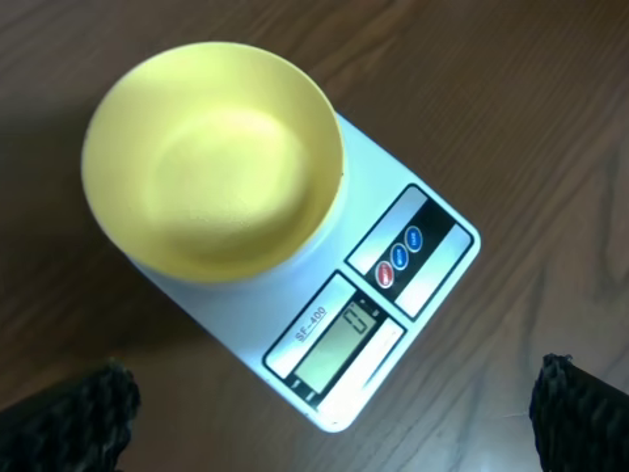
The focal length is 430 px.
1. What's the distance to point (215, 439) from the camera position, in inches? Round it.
about 10 in
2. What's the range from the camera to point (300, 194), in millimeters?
about 246 mm
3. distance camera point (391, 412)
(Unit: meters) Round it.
about 0.25 m
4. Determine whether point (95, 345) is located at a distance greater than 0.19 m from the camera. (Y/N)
Y
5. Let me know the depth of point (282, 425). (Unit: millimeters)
about 246 mm
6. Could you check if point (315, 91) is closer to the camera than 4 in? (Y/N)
N
